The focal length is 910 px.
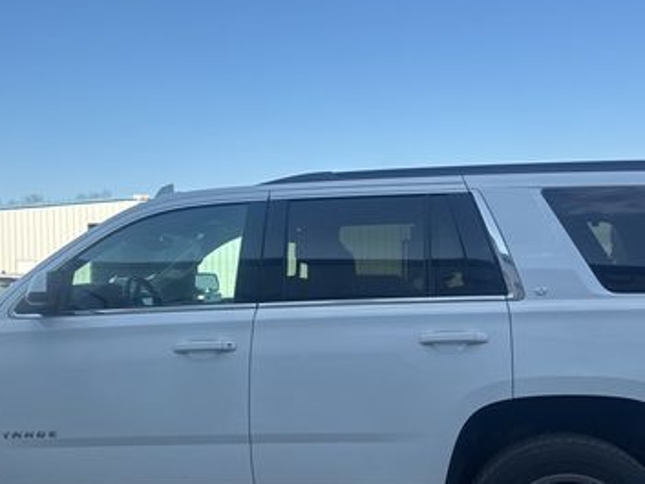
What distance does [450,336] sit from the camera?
153 inches

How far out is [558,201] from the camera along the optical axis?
412cm

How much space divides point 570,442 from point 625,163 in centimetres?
145

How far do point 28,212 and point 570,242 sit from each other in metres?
23.7

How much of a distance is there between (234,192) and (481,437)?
1640 millimetres

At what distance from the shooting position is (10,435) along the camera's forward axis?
4.14 meters

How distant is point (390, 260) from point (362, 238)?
175 mm

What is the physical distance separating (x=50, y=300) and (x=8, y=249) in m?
23.4

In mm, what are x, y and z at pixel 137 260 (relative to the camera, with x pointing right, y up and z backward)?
(-888, -90, -4367)

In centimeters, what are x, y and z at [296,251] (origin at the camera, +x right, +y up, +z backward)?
(-12, -4, -421)

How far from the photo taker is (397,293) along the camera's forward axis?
13.3 feet

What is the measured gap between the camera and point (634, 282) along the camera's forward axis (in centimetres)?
395

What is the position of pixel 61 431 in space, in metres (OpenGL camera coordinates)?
(-1.19, -0.87, -4.10)

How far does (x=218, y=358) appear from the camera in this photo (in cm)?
403

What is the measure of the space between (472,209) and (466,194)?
0.27 feet

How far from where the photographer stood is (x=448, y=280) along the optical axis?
4.04 metres

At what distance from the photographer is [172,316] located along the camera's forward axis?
414 centimetres

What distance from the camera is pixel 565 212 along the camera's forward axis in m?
4.09
